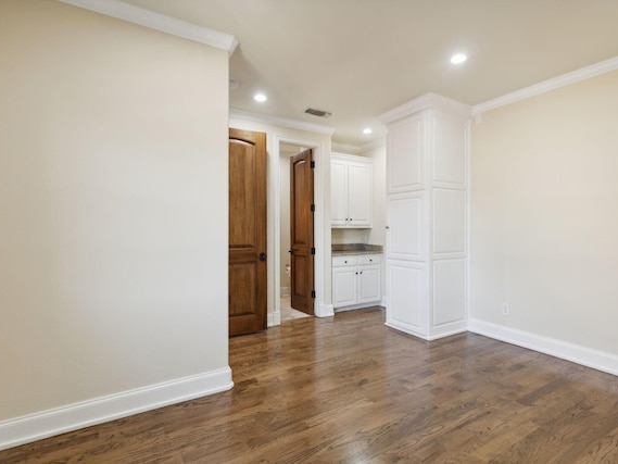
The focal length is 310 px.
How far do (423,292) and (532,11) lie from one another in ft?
8.72

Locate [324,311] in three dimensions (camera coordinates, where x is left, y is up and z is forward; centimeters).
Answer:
(-23, -116, 453)

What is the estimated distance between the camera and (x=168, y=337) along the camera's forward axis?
2.28 metres

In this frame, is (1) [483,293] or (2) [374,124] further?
(2) [374,124]

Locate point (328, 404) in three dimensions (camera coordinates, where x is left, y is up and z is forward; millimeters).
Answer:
(-143, -1228, 2211)

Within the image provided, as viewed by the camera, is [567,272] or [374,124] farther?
[374,124]

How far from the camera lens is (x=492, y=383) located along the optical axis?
2.49 m

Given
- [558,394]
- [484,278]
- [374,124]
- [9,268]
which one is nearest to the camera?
[9,268]

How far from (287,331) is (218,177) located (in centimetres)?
222

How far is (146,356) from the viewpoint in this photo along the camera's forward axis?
7.22ft

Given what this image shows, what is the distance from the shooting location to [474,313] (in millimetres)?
3780

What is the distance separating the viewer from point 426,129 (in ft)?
11.4

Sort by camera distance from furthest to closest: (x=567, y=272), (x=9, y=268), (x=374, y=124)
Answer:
(x=374, y=124), (x=567, y=272), (x=9, y=268)

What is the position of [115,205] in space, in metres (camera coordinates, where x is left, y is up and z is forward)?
(1.28, 0.17, 2.11)

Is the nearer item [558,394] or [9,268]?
[9,268]

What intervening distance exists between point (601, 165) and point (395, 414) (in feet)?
9.20

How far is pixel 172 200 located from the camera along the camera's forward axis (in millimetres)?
2283

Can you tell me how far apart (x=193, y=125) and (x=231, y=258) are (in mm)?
1718

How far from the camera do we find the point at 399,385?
2.47 meters

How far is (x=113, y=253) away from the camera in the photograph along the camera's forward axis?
6.91 feet

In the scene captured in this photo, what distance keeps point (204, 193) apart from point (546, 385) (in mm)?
3110

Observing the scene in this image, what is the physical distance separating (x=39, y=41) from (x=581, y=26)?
11.8 ft

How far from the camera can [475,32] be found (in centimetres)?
227
